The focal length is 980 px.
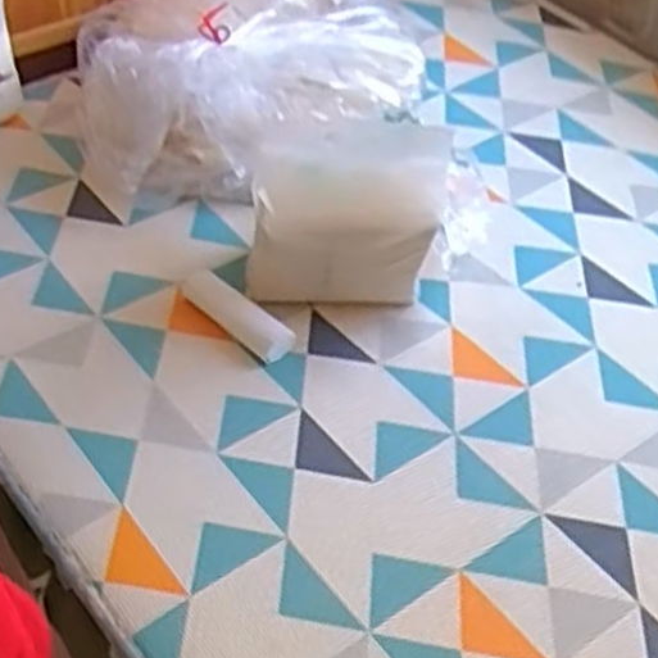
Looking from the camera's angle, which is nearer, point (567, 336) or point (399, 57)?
point (567, 336)

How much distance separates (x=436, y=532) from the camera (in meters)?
1.164

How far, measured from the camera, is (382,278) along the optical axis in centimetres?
137.7

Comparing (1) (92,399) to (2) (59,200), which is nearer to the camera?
(1) (92,399)

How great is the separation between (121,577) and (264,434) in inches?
10.51

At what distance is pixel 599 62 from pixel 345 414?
3.432ft

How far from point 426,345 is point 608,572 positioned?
1.314 feet

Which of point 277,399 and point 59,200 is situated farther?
point 59,200

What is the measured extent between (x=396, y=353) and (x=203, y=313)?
27.8 cm

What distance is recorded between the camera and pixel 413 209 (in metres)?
1.315

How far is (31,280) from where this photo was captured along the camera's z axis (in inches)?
54.66

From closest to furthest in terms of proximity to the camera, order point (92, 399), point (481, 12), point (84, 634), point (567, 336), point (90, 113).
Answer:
point (84, 634) → point (92, 399) → point (567, 336) → point (90, 113) → point (481, 12)

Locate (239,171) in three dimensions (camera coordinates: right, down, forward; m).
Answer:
(-0.140, -0.238, 1.504)

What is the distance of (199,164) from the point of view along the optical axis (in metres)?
1.563

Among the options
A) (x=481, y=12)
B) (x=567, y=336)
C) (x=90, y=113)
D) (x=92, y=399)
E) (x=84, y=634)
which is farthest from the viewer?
(x=481, y=12)

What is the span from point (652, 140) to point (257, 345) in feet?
2.889

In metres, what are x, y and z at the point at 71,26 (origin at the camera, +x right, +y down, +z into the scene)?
(-0.472, -0.548, 1.785)

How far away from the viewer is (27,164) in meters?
1.571

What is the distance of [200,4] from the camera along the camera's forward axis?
1.783m

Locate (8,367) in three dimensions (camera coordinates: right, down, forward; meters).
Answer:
(-0.429, 0.051, 1.270)

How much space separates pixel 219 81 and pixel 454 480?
0.709 m

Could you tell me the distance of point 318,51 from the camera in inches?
64.25

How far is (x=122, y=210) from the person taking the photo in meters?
1.508
